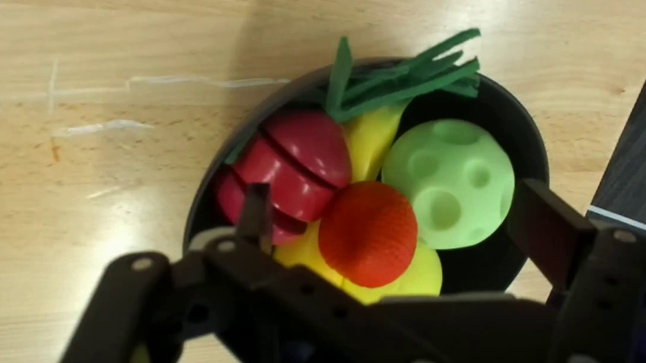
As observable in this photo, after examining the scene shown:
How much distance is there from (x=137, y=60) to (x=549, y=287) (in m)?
0.331

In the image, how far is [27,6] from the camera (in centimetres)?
18.2

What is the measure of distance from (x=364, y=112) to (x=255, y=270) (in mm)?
109

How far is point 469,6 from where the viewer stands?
0.723 ft

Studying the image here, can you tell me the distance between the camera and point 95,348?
7.9 centimetres

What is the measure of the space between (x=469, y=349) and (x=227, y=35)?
174mm

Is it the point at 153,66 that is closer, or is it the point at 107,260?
the point at 153,66

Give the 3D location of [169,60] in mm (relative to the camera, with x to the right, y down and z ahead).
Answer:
(-71, -56, 203)

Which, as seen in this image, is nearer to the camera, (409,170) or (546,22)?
(409,170)

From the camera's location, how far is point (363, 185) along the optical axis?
194 millimetres

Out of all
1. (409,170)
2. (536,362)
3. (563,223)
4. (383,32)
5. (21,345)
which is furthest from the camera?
(21,345)

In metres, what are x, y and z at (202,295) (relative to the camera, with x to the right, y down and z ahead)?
(-0.029, 0.028, 0.105)

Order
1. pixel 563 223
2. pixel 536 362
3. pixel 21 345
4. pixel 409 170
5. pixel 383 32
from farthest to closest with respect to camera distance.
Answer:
pixel 21 345, pixel 383 32, pixel 409 170, pixel 563 223, pixel 536 362

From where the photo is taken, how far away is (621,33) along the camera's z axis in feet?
0.808

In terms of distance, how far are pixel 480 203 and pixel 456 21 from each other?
9.8 centimetres

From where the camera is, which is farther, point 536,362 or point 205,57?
point 205,57

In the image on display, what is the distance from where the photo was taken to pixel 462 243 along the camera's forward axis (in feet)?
0.646

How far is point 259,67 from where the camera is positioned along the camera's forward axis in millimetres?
214

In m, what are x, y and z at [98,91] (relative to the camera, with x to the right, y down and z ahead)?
(-0.104, -0.042, 0.204)

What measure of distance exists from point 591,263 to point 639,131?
174.0 cm

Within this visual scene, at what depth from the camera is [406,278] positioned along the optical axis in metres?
0.210

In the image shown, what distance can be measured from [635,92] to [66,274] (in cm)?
35.7

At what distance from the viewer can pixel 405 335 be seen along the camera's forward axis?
0.074 m
